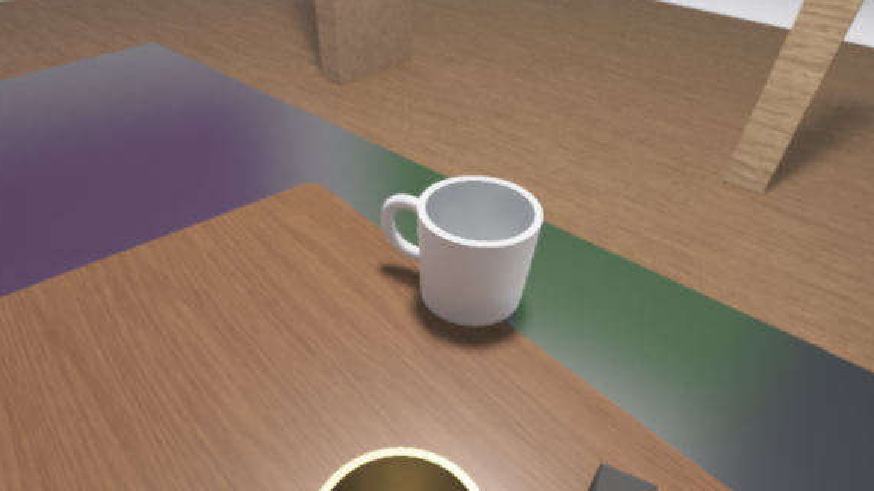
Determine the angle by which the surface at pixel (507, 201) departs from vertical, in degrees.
about 2°
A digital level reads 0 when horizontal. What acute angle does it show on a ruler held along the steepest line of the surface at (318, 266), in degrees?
about 0°
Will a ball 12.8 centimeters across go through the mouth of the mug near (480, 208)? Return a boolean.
false
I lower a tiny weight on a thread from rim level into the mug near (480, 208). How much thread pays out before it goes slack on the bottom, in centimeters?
about 7.3 centimeters
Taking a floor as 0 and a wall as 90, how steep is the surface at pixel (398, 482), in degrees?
about 83°
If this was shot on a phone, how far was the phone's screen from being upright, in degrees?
about 37°
